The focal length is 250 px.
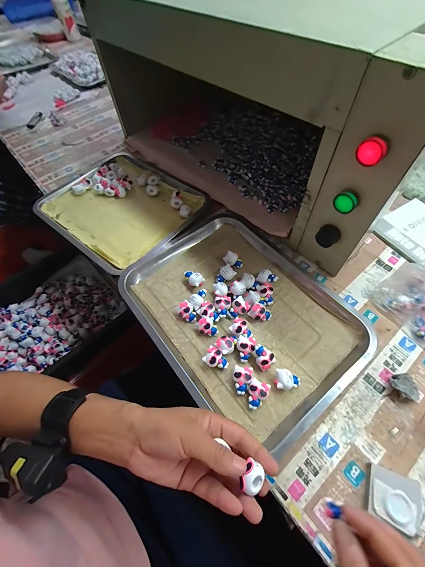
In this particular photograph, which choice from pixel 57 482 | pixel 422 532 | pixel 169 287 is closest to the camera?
pixel 57 482

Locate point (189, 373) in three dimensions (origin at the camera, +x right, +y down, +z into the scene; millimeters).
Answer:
(-32, 125, 350)

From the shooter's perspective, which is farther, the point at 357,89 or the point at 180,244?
the point at 180,244

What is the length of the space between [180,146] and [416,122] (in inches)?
21.87

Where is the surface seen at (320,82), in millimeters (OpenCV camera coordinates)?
(118, -219, 273)

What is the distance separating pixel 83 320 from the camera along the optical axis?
0.629 meters

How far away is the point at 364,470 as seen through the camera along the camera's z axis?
0.958ft

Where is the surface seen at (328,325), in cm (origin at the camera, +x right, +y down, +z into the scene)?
(17.7, 6.3, 38.1)

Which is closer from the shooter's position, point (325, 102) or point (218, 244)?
point (325, 102)

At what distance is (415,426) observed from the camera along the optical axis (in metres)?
0.313

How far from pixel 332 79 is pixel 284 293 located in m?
0.276

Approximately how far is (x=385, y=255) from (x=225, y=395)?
372mm

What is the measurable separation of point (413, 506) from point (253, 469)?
19.0 cm

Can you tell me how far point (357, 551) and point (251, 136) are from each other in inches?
27.42

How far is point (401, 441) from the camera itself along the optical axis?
30.6 cm

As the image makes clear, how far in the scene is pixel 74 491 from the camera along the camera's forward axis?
32.4 centimetres

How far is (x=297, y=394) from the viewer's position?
333 millimetres

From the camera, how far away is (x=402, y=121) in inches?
9.37

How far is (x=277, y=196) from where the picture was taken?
0.514 metres

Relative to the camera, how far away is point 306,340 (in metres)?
0.370

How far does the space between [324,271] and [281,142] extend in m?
0.325

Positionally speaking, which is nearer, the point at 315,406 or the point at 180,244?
the point at 315,406

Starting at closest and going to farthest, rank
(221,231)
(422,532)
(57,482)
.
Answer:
(57,482)
(422,532)
(221,231)
